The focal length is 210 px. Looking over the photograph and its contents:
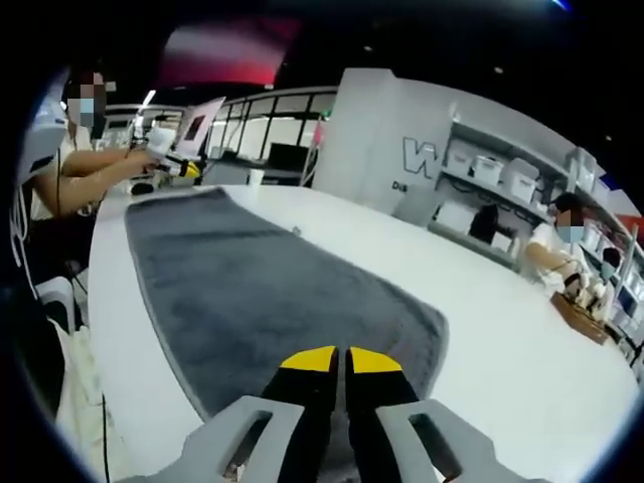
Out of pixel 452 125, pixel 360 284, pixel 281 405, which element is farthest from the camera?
pixel 452 125

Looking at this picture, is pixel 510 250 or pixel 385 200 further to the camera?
pixel 385 200

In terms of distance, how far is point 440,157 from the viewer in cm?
227.2

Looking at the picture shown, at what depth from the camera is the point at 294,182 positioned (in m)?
2.93

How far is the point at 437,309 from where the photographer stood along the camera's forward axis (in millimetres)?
314

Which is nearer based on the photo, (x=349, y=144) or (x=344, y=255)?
(x=344, y=255)

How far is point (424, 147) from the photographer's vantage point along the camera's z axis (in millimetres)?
2346

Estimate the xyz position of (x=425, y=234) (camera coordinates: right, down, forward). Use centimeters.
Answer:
(42.1, -7.5, 91.7)

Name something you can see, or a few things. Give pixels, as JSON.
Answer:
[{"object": "wooden tray", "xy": [585, 320]}]

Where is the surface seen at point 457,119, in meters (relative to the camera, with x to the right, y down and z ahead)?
(1.247, -1.327, 1.581)

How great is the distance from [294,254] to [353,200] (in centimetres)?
263.9

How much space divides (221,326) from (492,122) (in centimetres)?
312.6

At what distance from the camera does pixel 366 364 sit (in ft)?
0.28

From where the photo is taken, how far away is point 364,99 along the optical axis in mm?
2425

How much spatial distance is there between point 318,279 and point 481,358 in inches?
10.66

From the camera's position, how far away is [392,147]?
8.341ft

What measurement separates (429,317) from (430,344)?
5.8cm

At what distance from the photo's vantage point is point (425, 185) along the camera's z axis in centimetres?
246.7
